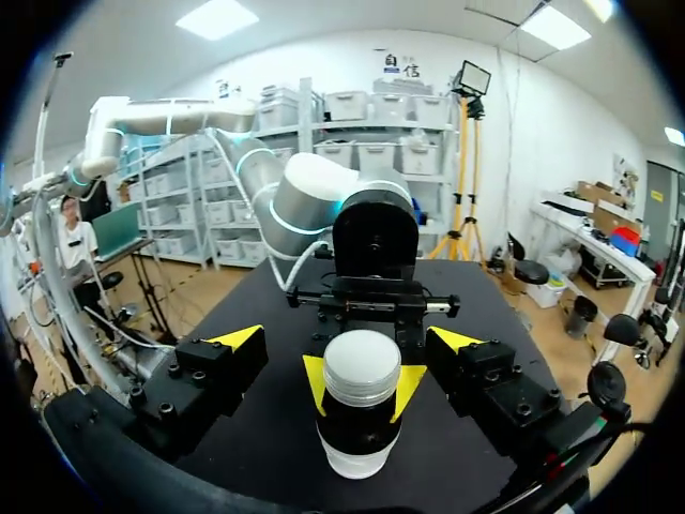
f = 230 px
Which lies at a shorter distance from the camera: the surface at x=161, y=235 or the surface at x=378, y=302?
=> surface at x=378, y=302
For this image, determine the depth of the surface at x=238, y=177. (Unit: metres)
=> 0.42
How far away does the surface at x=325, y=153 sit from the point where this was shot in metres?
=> 1.58
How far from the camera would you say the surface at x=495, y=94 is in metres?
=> 1.50
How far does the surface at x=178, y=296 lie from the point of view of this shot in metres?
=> 1.66
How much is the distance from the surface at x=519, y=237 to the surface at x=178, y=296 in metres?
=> 3.64
